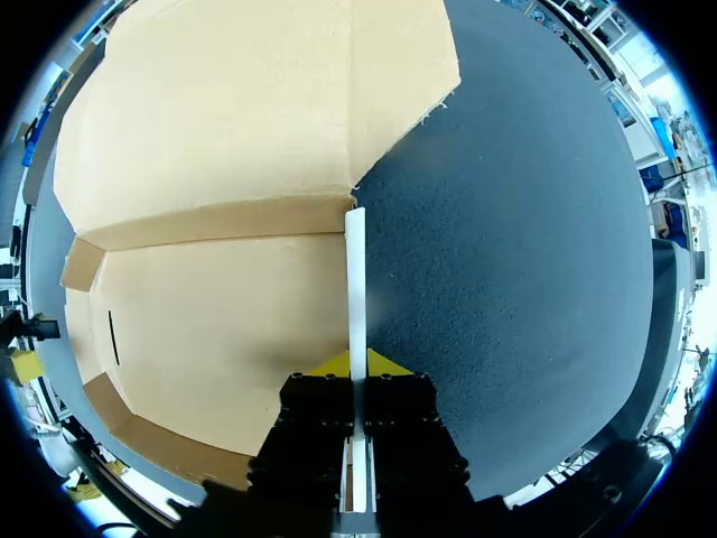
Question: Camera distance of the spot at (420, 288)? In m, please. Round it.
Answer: It's 0.11 m away.

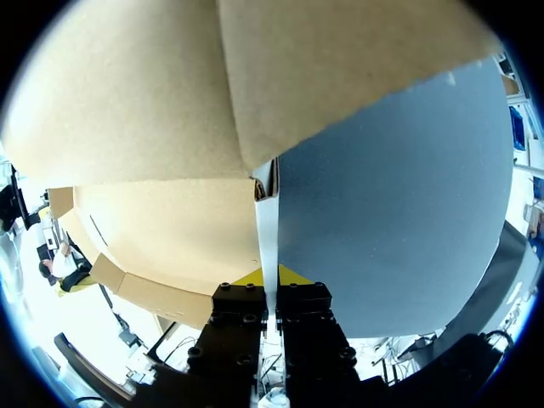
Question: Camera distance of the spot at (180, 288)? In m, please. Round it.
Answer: It's 0.15 m away.

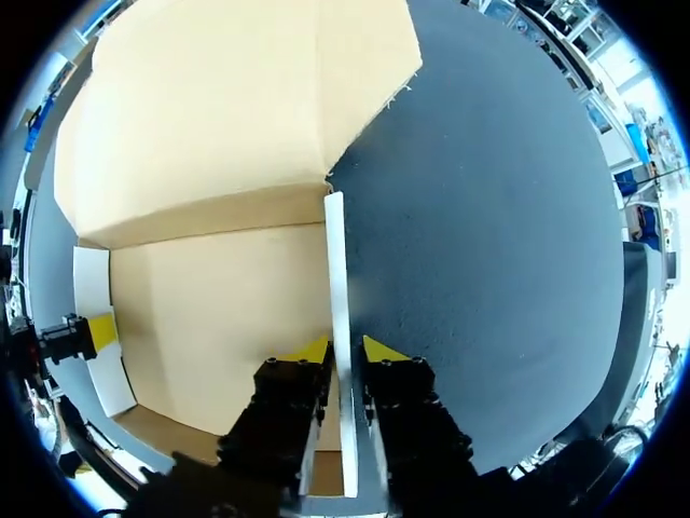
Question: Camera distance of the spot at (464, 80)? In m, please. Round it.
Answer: It's 0.13 m away.

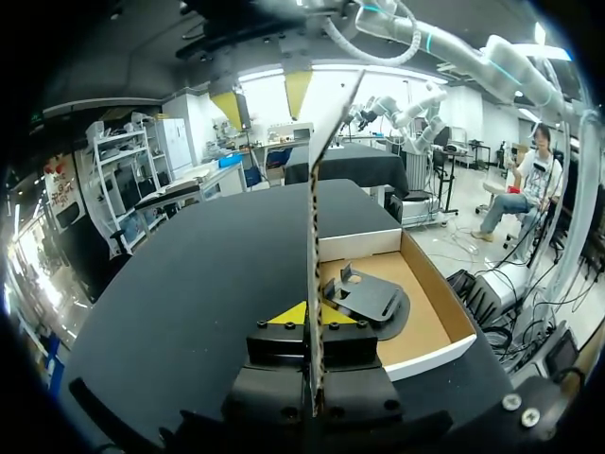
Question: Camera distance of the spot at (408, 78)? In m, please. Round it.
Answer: It's 3.30 m away.

